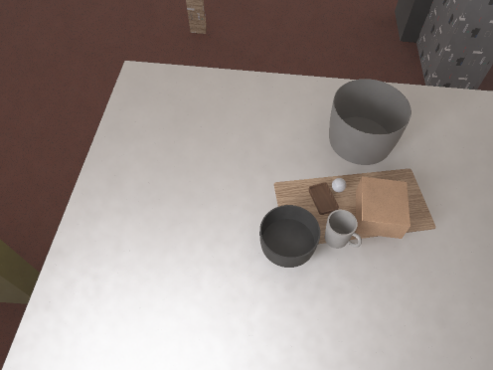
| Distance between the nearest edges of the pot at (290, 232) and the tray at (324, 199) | 54 millimetres |
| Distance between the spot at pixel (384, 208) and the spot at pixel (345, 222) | 112 millimetres |
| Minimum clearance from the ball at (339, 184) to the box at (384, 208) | 34 millimetres |
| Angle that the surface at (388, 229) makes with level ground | 90° |
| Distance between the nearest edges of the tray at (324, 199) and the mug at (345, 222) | 47 millimetres |
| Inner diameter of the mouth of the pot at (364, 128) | 230 millimetres |
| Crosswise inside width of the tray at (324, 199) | 53 millimetres |
